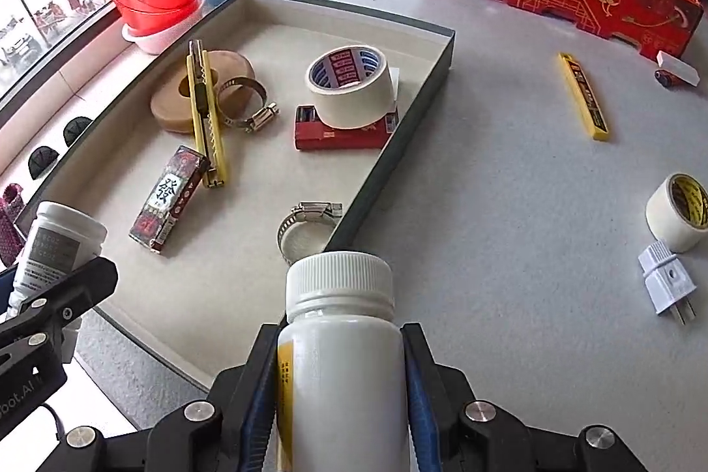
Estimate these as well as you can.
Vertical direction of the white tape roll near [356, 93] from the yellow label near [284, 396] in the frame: up
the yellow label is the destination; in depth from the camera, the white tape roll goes closer
